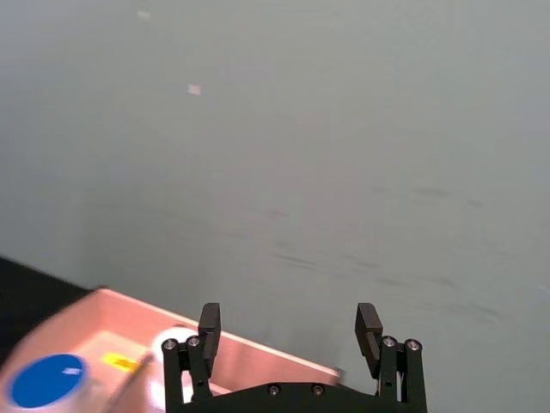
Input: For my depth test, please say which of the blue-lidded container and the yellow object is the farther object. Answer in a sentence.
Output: The yellow object is the farther one.
